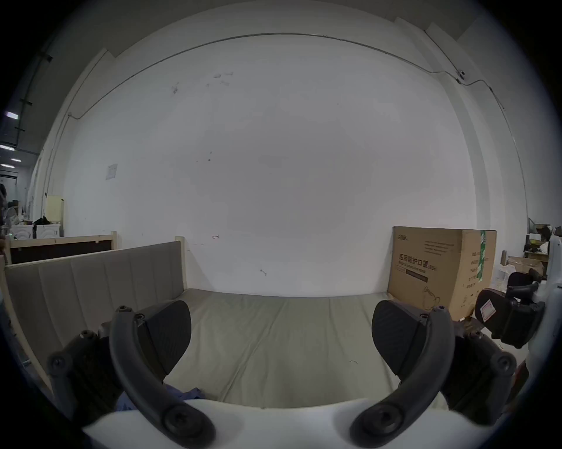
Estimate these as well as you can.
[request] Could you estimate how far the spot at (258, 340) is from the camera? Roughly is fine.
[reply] Close to 577 millimetres.
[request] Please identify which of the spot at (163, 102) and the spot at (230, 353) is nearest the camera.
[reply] The spot at (230, 353).
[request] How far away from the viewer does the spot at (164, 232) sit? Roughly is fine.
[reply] 1084 millimetres, roughly.
